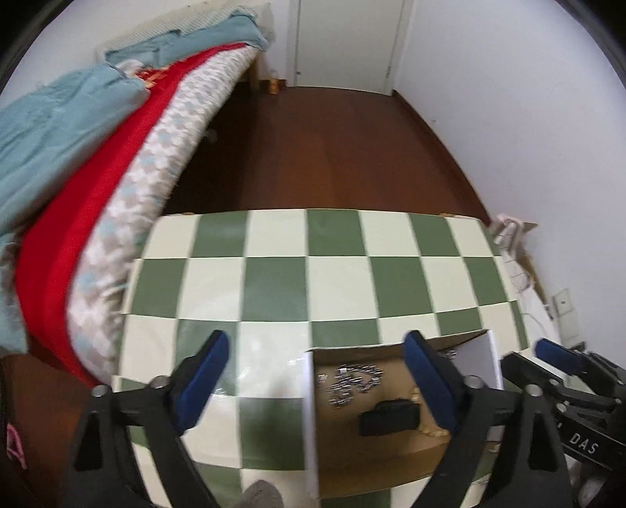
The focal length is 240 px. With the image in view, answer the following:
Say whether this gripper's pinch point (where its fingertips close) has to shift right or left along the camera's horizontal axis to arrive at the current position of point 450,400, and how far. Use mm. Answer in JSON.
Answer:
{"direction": "right", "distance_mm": 46}

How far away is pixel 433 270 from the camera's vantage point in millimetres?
295

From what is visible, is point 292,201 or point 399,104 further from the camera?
point 399,104

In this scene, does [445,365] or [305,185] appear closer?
[445,365]

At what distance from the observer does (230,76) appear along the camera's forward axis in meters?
0.736

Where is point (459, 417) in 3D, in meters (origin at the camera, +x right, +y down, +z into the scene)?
(0.047, 0.050, 0.055)

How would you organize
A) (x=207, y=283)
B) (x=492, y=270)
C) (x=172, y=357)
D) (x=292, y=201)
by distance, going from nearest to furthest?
(x=172, y=357), (x=207, y=283), (x=492, y=270), (x=292, y=201)

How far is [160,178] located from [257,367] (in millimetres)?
393

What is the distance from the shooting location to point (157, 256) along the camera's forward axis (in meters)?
0.274

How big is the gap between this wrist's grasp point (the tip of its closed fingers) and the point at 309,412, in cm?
6.9

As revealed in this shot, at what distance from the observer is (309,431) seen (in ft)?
0.449

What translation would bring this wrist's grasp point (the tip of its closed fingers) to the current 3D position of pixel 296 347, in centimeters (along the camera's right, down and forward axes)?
(-1.8, 5.0, 10.5)

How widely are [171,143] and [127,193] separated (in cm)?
17.9

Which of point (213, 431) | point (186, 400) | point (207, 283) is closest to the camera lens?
point (186, 400)

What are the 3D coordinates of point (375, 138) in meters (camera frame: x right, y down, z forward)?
(0.362, -0.755, 1.258)

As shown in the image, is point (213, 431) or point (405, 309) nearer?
point (213, 431)

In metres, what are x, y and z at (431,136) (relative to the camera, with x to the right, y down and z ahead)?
(0.776, -0.856, 1.295)

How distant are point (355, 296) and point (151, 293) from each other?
0.251 m

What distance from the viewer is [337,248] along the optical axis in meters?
0.299

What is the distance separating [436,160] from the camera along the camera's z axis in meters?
1.222

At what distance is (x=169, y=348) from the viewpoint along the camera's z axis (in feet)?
0.719

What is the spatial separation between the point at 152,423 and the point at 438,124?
171.8 cm

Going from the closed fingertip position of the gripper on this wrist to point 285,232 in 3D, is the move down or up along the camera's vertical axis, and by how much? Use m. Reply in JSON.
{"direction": "up", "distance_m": 0.076}

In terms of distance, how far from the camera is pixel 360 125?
133.1 centimetres

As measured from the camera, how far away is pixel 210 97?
58.7 centimetres

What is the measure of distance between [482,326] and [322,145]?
3.825ft

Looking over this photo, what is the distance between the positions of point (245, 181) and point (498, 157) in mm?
1164
